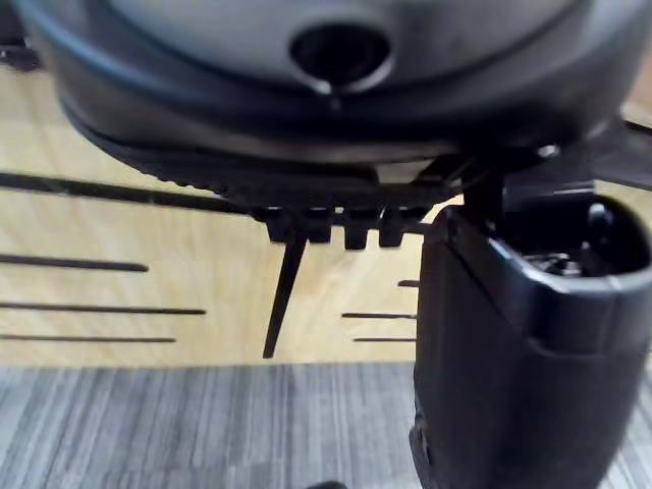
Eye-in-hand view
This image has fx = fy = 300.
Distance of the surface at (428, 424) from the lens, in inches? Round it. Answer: About 3 inches.
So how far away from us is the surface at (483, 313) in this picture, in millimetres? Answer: About 52 millimetres.
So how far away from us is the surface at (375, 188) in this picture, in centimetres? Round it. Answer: About 6 centimetres.
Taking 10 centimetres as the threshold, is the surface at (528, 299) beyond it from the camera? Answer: No.
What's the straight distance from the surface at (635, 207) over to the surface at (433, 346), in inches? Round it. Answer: About 13 inches.
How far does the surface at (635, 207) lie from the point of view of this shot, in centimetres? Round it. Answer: About 27 centimetres.
